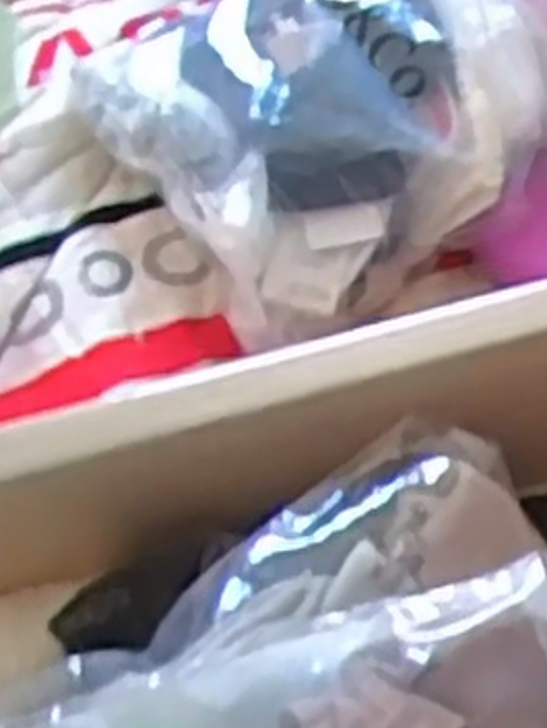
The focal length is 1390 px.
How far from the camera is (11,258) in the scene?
830 millimetres

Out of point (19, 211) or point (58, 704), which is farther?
point (19, 211)

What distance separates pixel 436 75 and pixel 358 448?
358mm

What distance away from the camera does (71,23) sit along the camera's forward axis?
0.940 meters

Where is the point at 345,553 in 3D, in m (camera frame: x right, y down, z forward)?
(0.023, 0.059, 0.443)

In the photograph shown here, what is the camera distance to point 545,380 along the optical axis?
50.2 cm

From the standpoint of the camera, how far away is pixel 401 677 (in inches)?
15.59

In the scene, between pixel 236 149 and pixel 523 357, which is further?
pixel 236 149

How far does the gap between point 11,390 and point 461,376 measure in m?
0.365

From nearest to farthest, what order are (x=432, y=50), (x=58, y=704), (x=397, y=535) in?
(x=58, y=704) → (x=397, y=535) → (x=432, y=50)

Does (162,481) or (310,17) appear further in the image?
(310,17)

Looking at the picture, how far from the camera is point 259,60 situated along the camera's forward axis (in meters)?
0.798

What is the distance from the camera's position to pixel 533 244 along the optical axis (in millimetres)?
839

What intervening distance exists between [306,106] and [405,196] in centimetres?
7.8

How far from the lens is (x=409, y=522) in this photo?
0.454 meters

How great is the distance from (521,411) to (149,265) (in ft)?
1.174

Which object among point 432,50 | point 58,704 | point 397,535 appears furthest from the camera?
point 432,50

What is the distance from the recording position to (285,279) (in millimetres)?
773

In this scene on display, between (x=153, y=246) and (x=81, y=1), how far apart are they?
226mm

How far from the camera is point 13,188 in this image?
84.8cm

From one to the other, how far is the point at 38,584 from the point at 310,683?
0.122 metres

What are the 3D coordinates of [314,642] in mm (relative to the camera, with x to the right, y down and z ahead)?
(12, 79, 408)

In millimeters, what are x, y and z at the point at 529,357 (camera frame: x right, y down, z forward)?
(88, -2, 480)
